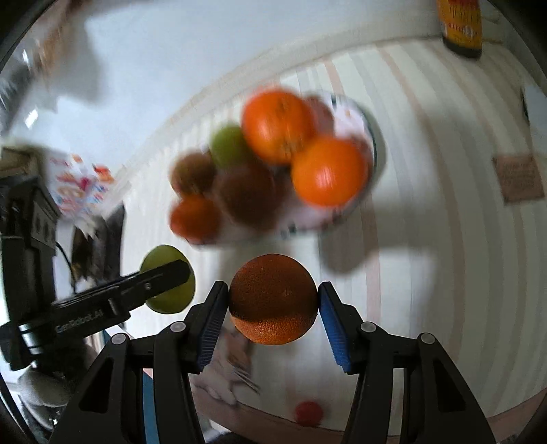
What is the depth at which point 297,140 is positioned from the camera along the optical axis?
17.1cm

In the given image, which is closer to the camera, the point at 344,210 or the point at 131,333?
the point at 344,210

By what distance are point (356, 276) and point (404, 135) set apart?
0.490ft

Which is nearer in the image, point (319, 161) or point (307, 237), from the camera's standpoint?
point (319, 161)

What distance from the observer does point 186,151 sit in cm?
38.7

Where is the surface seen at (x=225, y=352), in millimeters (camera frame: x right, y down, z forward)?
(-66, 178, 244)

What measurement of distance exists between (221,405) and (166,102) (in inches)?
20.87

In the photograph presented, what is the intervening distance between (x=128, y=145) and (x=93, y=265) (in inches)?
19.93

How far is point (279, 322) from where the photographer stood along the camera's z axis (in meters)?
0.095

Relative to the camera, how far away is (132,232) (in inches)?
19.29

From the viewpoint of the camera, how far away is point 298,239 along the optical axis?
0.717ft

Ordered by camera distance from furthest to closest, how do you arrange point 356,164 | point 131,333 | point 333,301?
point 131,333, point 356,164, point 333,301

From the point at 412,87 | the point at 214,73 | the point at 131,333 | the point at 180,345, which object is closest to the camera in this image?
the point at 180,345

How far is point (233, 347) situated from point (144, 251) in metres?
0.322

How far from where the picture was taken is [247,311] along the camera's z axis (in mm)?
99

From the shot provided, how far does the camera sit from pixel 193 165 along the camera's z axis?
245mm

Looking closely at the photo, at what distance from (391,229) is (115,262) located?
71.9 cm

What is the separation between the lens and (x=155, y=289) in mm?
119

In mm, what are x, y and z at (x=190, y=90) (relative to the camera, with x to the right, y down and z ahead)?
(-143, -231, 297)

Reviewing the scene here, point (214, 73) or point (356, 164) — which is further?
point (214, 73)

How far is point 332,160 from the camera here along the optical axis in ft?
0.476

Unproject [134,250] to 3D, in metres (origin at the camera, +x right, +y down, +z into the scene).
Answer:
(-0.357, 0.070, 0.459)

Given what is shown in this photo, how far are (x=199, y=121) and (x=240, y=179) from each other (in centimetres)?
26.4
